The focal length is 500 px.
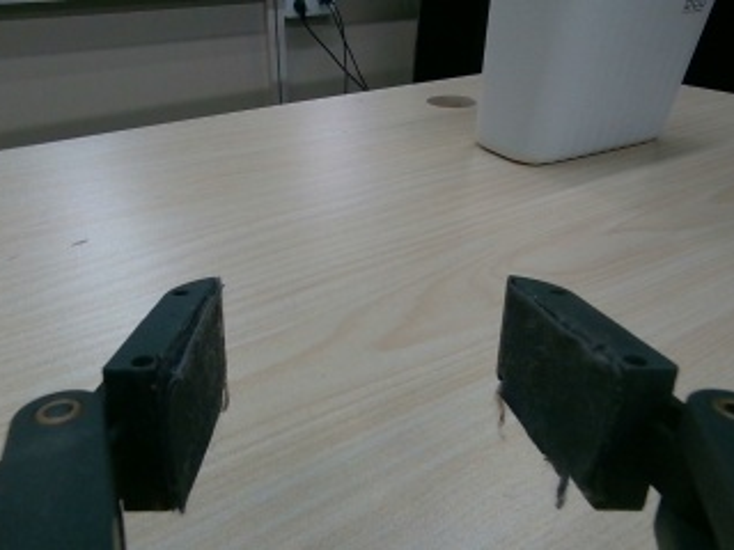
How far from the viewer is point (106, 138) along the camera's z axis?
1.315 feet

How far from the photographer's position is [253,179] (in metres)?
0.33

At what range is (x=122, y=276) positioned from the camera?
227 millimetres

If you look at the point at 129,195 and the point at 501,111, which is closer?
the point at 129,195

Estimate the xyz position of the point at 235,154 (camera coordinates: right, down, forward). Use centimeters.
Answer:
(-10.0, -9.2, 36.9)

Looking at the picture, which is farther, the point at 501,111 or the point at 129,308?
the point at 501,111

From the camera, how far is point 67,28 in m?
1.22

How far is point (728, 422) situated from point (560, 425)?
0.03 meters

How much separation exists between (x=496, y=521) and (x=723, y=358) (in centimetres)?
12.0

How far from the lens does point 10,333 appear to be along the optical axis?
0.621 feet

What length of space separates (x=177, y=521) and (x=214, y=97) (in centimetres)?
159.8

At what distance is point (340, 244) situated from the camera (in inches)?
10.22

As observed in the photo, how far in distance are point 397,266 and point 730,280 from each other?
15.2 centimetres

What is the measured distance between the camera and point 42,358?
178 mm

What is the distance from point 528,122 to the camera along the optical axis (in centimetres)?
33.9

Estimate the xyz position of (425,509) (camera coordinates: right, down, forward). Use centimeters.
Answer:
(1.6, 6.4, 13.8)

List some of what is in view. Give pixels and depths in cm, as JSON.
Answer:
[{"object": "white container", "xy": [590, 74], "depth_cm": 32.6}]

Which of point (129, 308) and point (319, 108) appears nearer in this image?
point (129, 308)
